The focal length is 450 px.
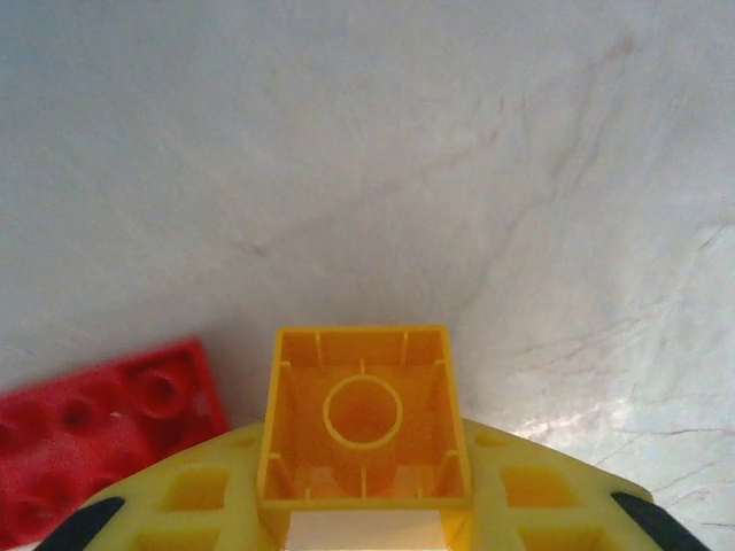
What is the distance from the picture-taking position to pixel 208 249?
4.13 inches

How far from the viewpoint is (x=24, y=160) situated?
0.339 ft

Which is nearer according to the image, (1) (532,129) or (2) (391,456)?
(2) (391,456)

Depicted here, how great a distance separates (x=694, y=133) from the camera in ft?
0.337

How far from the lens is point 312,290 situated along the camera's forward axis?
10.6cm

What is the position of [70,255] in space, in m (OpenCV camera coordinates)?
(-0.068, -0.005, 0.105)

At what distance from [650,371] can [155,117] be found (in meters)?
0.131

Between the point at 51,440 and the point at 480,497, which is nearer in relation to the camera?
the point at 480,497

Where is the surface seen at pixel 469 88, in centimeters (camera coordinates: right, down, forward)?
(2.5, -4.3, 10.2)

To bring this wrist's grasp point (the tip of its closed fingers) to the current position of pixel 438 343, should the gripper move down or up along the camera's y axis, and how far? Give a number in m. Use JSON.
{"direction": "up", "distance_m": 0.023}

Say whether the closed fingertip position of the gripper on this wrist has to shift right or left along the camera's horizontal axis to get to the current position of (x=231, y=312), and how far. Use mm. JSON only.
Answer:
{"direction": "left", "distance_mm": 31}

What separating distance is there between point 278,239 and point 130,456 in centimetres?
5.4

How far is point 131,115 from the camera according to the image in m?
0.103

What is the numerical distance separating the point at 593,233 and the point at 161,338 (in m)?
0.105

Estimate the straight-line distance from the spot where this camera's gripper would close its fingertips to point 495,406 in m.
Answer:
0.035

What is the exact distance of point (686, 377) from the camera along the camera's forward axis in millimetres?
107

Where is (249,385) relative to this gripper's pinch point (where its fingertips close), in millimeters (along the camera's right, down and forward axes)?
(-27, -9, 15)

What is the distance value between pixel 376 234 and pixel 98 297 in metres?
0.067

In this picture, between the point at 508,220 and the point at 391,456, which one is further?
the point at 508,220

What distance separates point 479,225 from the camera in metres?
0.105

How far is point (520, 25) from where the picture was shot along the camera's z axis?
10.1 cm

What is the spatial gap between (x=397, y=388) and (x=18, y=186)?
0.322 feet

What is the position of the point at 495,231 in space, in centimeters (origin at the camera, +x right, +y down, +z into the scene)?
(3.1, -1.1, 10.5)

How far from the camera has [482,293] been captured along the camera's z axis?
0.106 metres
